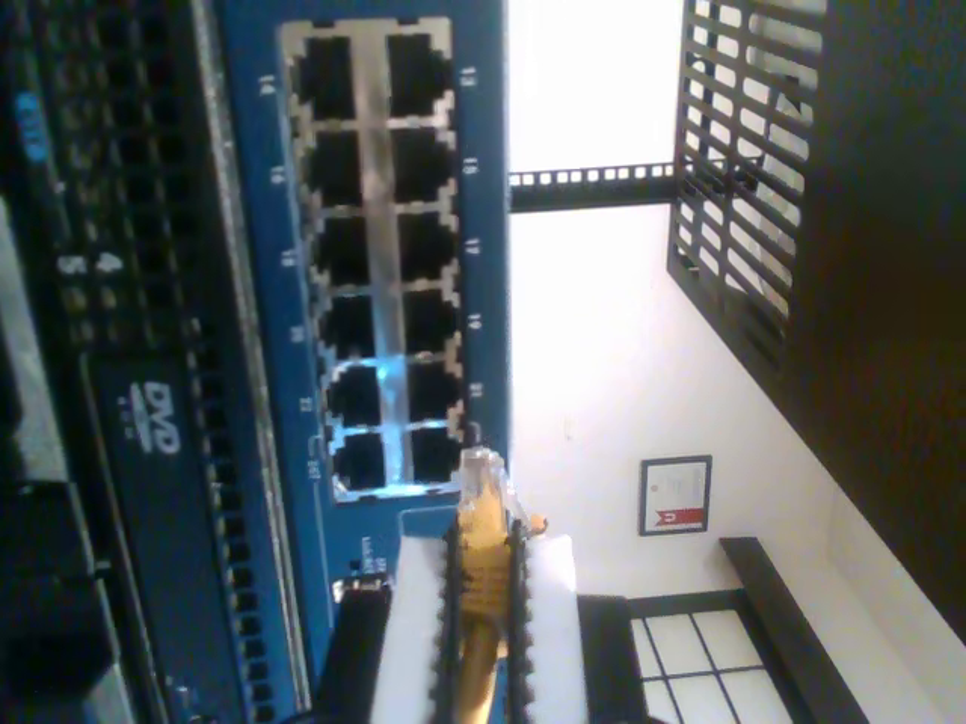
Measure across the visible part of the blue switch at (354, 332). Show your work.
Real size ≈ 4.4 cm
Opposite edges: (263, 344), (507, 313)
Apparent size = √((507 − 263)² + (344 − 313)²) = 246 px
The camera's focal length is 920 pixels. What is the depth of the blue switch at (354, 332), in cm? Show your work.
Depth = focal length × real size ÷ apparent size = 920 × 4.4 ÷ 246 = 16.5 cm
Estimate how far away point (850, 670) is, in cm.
443.2
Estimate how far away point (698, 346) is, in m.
4.714
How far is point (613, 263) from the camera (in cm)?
409.3
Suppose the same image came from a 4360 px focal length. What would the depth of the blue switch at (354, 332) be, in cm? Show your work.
Depth = focal length × real size ÷ apparent size = 4360 × 4.4 ÷ 246 = 78.0 cm
